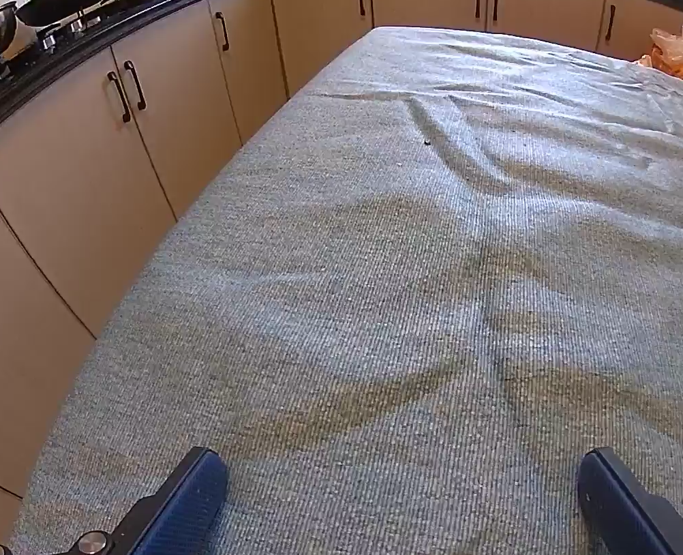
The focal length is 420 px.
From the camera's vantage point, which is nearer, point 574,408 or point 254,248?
point 574,408

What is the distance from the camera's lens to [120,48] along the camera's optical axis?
0.73 metres

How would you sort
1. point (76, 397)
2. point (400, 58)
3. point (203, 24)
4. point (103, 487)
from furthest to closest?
point (203, 24) > point (400, 58) > point (76, 397) > point (103, 487)

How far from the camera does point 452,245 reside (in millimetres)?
161

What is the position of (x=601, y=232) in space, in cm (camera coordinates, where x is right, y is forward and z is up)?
(11.3, 15.9, 2.3)

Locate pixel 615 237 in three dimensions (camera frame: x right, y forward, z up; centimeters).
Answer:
(11.9, 15.6, 2.1)

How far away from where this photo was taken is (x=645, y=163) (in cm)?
19.8

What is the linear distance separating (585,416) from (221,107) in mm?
1264

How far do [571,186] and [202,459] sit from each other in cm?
19.7

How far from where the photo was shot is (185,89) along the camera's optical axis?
3.206 ft

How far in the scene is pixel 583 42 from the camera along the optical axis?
3.332 feet

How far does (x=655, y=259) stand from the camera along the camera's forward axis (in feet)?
0.48

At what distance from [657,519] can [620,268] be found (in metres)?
0.11

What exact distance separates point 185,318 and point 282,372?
0.157 feet

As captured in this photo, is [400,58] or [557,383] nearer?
[557,383]

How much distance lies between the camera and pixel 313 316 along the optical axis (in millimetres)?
144

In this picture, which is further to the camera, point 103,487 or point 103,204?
point 103,204

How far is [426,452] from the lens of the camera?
0.11m

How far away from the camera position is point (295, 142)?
0.23 m

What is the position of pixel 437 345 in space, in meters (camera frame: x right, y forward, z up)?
(0.031, 0.130, -0.022)

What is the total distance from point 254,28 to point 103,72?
658 millimetres

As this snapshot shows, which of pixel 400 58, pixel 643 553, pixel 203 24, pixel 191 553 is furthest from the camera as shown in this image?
pixel 203 24

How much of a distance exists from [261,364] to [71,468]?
0.08m
